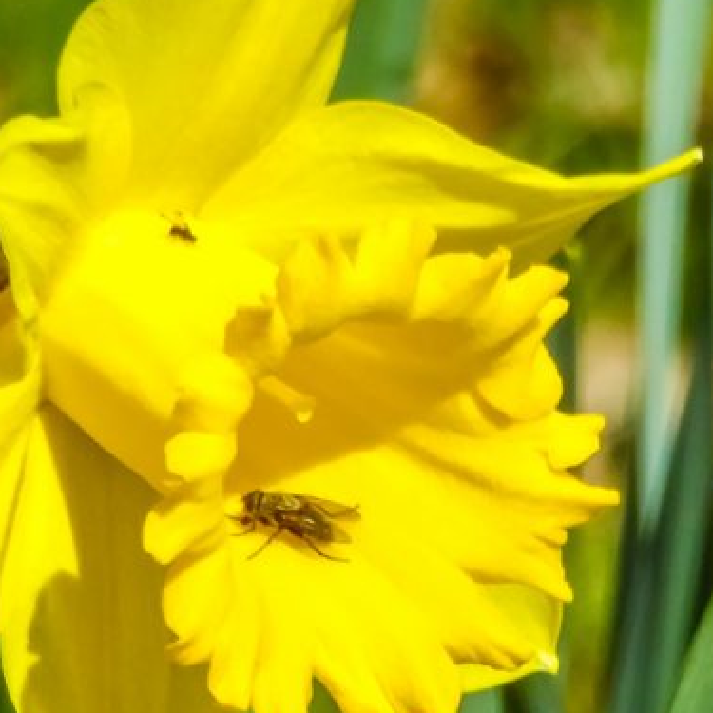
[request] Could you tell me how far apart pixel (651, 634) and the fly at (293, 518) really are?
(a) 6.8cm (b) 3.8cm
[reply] (a)
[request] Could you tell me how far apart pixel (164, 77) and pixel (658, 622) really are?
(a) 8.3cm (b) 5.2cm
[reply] (a)
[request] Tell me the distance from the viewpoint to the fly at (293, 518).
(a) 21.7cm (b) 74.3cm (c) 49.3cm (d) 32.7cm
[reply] (d)
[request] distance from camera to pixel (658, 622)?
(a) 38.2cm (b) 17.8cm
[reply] (a)
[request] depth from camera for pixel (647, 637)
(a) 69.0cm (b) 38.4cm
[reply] (b)
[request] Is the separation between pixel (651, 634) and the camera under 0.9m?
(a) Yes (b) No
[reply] (a)
